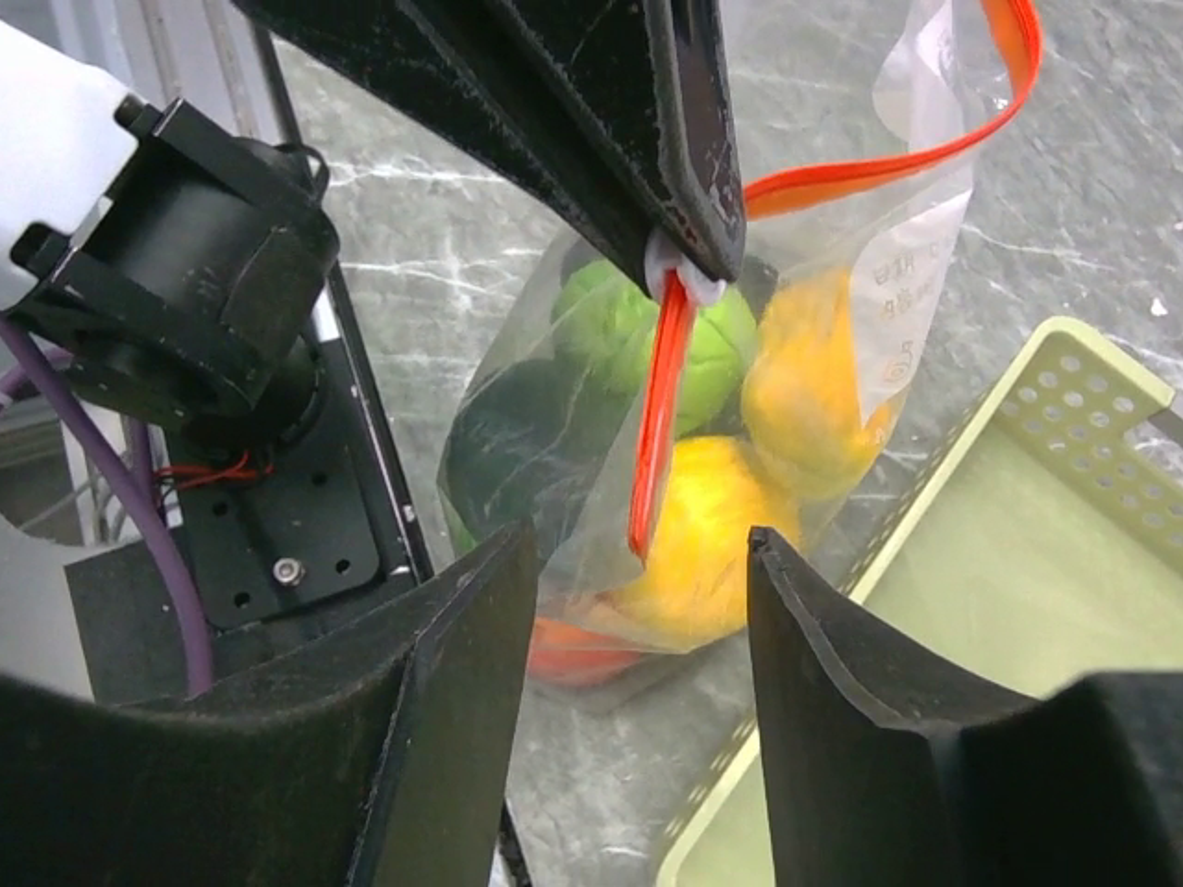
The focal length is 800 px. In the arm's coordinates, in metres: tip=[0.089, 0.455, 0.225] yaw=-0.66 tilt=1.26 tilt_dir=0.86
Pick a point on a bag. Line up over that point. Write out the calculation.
Bag: at (727, 457)
Spot straight below the gripper: (588, 662)
Error right in the picture ~ 0.039 m
Error up in the picture ~ 0.056 m
Picture right, in the arm's axes = (cos(yaw), sin(yaw)) = (cos(-0.66), sin(-0.66)) = (0.790, -0.613)
Picture up, in the arm's axes = (-sin(yaw), cos(yaw)) = (0.613, 0.790)
Move = error right * picture right + error up * picture up = 0.039 * (0.790, -0.613) + 0.056 * (0.613, 0.790) = (0.065, 0.020) m
Target = tip + move = (0.089, 0.455) + (0.065, 0.020) = (0.154, 0.475) m
Length of the move = sqrt(0.065**2 + 0.020**2) = 0.068 m
Already lined up (within 0.02 m)? 0.068 >= 0.02, so no
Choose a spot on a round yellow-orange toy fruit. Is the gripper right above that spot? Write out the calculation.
Round yellow-orange toy fruit: at (684, 601)
Spot straight below the gripper: (588, 662)
Error right in the picture ~ 0.027 m
Error up in the picture ~ 0.011 m
Picture right, in the arm's axes = (cos(yaw), sin(yaw)) = (cos(-0.66), sin(-0.66)) = (0.790, -0.613)
Picture up, in the arm's axes = (-sin(yaw), cos(yaw)) = (0.613, 0.790)
Move = error right * picture right + error up * picture up = 0.027 * (0.790, -0.613) + 0.011 * (0.613, 0.790) = (0.028, -0.008) m
Target = tip + move = (0.089, 0.455) + (0.028, -0.008) = (0.117, 0.447) m
Length of the move = sqrt(0.028**2 + (-0.008)**2) = 0.029 m
Lined up (within 0.02 m)? 0.029 >= 0.02, so no
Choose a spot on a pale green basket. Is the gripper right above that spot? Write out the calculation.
Pale green basket: at (1054, 564)
Spot straight below the gripper: (588, 662)
Error right in the picture ~ 0.231 m
Error up in the picture ~ 0.055 m
Picture right, in the arm's axes = (cos(yaw), sin(yaw)) = (cos(-0.66), sin(-0.66)) = (0.790, -0.613)
Picture up, in the arm's axes = (-sin(yaw), cos(yaw)) = (0.613, 0.790)
Move = error right * picture right + error up * picture up = 0.231 * (0.790, -0.613) + 0.055 * (0.613, 0.790) = (0.216, -0.098) m
Target = tip + move = (0.089, 0.455) + (0.216, -0.098) = (0.305, 0.357) m
Length of the move = sqrt(0.216**2 + (-0.098)**2) = 0.237 m
Lined up (within 0.02 m)? 0.237 >= 0.02, so no
